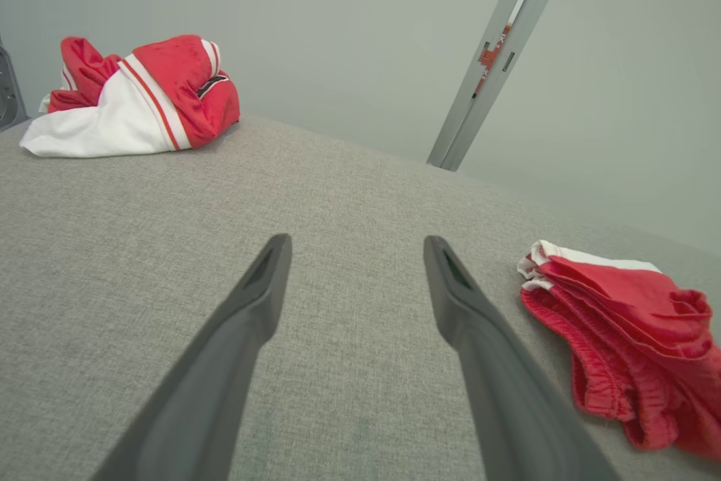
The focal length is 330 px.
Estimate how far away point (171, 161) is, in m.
0.28
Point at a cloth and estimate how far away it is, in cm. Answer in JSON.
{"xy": [154, 108], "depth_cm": 28.7}
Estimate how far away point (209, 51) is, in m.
0.32
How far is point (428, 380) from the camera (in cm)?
18.9
